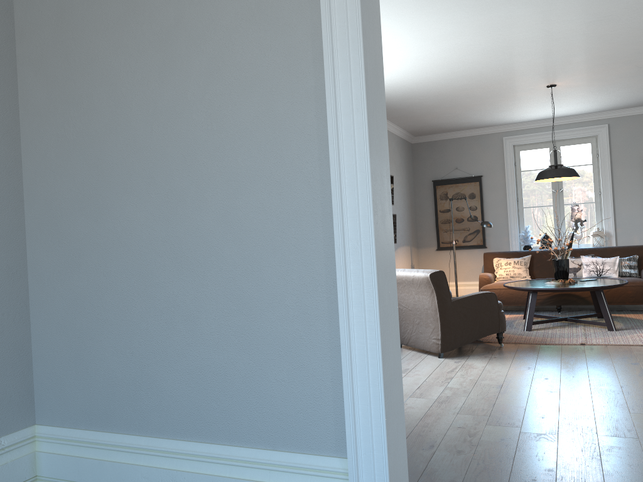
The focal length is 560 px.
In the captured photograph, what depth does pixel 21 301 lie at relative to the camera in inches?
98.0

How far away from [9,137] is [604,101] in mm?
7175

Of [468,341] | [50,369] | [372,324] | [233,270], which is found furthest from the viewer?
[468,341]

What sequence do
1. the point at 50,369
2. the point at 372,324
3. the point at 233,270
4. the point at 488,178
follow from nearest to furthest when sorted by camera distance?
the point at 372,324
the point at 233,270
the point at 50,369
the point at 488,178

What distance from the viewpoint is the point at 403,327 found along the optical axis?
550cm

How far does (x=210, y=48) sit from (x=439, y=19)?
2.66 metres

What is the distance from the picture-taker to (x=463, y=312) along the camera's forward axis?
5082 mm

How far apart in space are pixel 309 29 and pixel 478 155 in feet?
23.8

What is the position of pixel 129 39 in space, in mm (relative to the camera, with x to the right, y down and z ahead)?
(-785, -809, 2271)

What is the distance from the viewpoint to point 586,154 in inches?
321

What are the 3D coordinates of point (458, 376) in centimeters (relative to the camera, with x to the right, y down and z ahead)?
(106, 108, 432)

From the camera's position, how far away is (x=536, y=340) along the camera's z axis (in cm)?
550

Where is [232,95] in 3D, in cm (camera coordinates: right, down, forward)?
(-33, -53, 208)

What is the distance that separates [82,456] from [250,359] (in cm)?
94

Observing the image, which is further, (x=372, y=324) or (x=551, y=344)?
(x=551, y=344)

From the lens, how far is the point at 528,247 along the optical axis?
8.29 meters

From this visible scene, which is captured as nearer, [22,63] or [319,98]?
[319,98]

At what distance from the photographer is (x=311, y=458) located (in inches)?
76.9

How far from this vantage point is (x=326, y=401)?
1.94 m

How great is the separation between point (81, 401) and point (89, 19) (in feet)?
5.37

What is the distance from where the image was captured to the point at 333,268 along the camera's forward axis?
1921 mm

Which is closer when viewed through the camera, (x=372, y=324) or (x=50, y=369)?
(x=372, y=324)

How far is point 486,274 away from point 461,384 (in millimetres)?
3795
